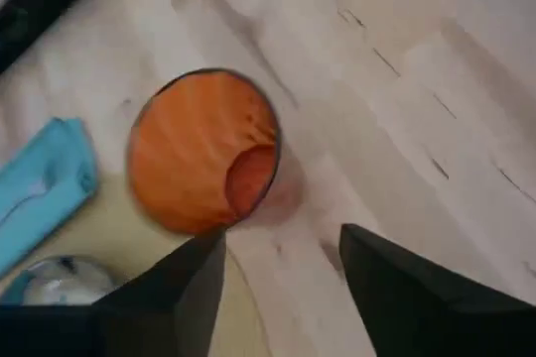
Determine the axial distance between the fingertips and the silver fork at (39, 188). 22.1 centimeters
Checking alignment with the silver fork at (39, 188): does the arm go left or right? Left
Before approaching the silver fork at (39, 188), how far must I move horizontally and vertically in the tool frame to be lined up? 23.9 centimeters to the left, 7.3 centimeters down
